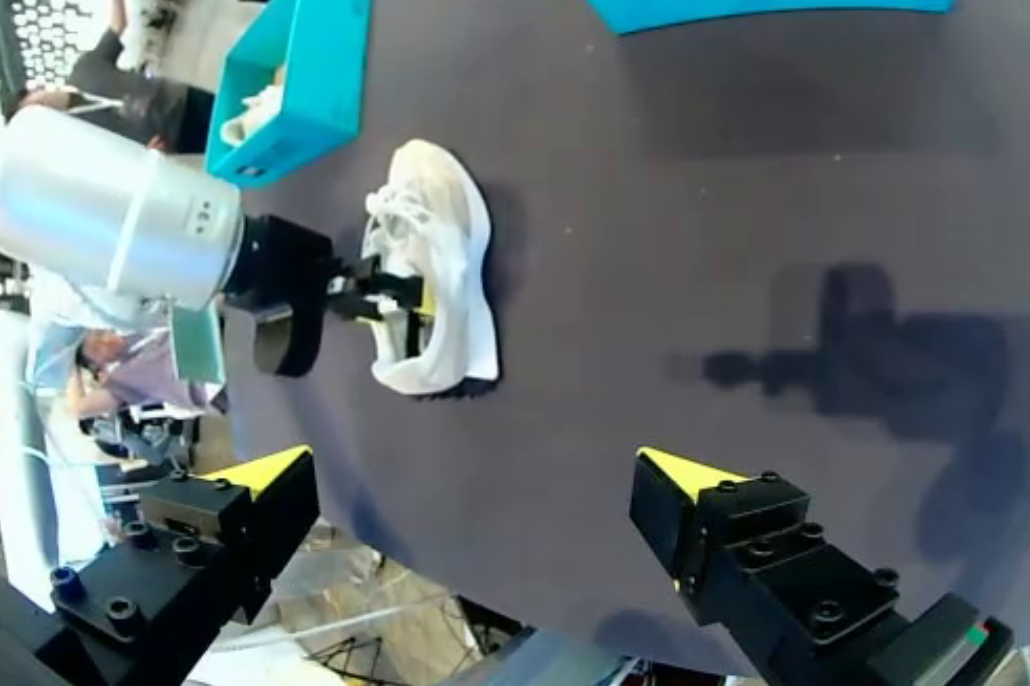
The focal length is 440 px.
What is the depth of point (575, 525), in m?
0.395
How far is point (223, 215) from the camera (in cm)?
25.0
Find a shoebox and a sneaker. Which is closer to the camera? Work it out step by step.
Shoebox: pixel (305, 43), depth ≈ 54.0 cm
Sneaker: pixel (431, 229), depth ≈ 41.7 cm
Comparison: 41.7 < 54.0
Closer to the camera: sneaker
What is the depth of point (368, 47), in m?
0.630
